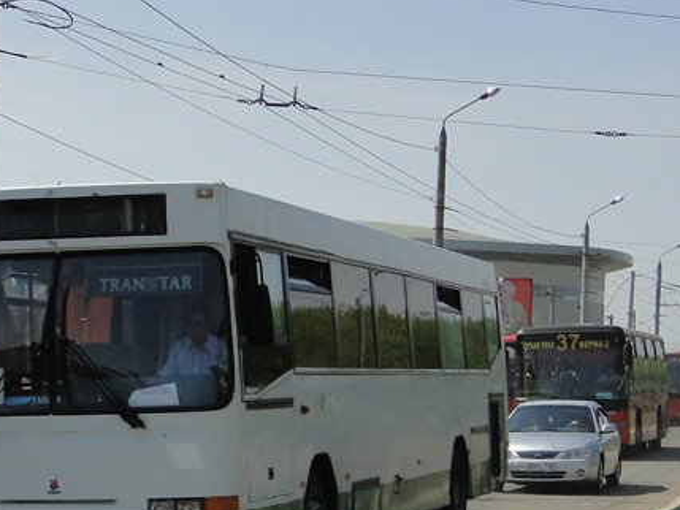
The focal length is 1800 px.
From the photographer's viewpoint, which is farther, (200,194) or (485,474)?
(485,474)

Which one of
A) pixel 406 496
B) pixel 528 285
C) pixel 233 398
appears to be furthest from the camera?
pixel 528 285

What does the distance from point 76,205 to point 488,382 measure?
9109 mm

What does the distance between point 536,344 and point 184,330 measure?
102 ft

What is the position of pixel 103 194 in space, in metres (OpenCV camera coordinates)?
(-1.55, -0.40, 11.77)

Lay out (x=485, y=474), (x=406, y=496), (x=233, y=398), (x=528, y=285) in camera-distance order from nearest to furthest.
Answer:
(x=233, y=398) < (x=406, y=496) < (x=485, y=474) < (x=528, y=285)

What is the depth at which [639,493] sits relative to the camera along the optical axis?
2738 cm

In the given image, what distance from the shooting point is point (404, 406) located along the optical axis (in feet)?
52.7

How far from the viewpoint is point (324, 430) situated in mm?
13556

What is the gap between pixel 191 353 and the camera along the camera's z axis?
1166 centimetres

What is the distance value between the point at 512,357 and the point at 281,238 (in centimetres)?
2863

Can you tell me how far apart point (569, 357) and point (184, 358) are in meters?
30.6

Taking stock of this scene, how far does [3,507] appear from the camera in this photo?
11.7 m

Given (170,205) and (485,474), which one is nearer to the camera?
(170,205)

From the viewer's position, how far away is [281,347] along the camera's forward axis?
12.6 meters

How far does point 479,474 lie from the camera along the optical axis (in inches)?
764

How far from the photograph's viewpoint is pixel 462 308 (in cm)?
1910

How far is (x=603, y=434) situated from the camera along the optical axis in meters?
27.9

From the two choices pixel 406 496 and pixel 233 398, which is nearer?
pixel 233 398

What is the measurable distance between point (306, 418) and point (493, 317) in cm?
808

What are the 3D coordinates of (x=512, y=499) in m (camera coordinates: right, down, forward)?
(2.47, 3.51, 26.02)

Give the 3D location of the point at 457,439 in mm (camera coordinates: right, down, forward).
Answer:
(1181, 1867, 18289)

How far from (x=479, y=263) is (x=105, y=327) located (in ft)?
29.5
